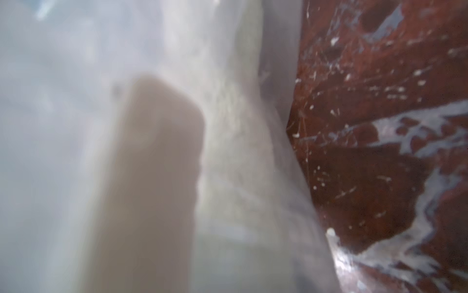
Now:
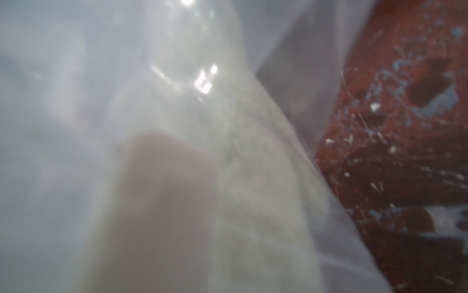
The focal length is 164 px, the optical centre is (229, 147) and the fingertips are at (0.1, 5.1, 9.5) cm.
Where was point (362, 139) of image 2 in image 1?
[323, 73]
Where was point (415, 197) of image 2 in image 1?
[364, 115]
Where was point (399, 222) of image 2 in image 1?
[351, 139]
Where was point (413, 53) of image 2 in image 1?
out of view
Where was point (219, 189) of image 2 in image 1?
[206, 137]
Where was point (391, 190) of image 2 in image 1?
[346, 112]
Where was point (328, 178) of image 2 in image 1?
[297, 114]
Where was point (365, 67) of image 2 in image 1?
[326, 4]
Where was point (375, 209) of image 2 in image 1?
[333, 131]
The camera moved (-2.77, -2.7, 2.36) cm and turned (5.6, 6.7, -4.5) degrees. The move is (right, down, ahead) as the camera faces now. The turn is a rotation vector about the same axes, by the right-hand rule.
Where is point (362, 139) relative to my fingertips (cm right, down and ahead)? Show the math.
Same point in image 1: (323, 73)
Lens distortion: small
Without the rotation = (323, 73) rotated by (-5.6, -6.7, 4.5) degrees = (301, 101)
Parallax in x = 301 − 362 = -61 px
Pixels from centre = 301 − 229 = 72 px
Depth = (focal length × move right − pixels from centre × move ahead) / parallax = (164 × (-2.77) − 72 × 2.36) / (-61) = (-454.28 − 169.92) / (-61) = -624.2 / (-61) = 10.2 cm
Right of the camera = (x − centre x) × depth / focal length = (362 − 229) × 10.2 / 164 = 8.3 cm
Down from the camera = (y − centre y) × depth / focal length = (139 − 147) × 10.2 / 164 = -0.5 cm
From the fingertips = (right, down, depth) − fingertips = (8.3, -0.5, 10.2) − (0.1, 5.1, 9.5) = (8.2, -5.6, 0.7) cm
Would the fingertips close on that exact spot? no
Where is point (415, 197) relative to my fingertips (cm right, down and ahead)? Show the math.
Same point in image 1: (364, 115)
Lens distortion: small
Without the rotation = (364, 115) rotated by (-5.6, -6.7, 4.5) degrees = (335, 142)
Parallax in x = 335 − 415 = -80 px
Pixels from centre = 335 − 229 = 106 px
Depth = (focal length × move right − pixels from centre × move ahead) / parallax = (164 × (-2.77) − 106 × 2.36) / (-80) = (-454.28 − 250.16) / (-80) = -704.44 / (-80) = 8.8 cm
Right of the camera ≈ 10.0 cm
Down from the camera ≈ 2.5 cm
From the fingertips = (right, down, depth) − fingertips = (10.0, 2.5, 8.8) − (0.1, 5.1, 9.5) = (9.9, -2.6, -0.7) cm
Would the fingertips close on that exact spot? no
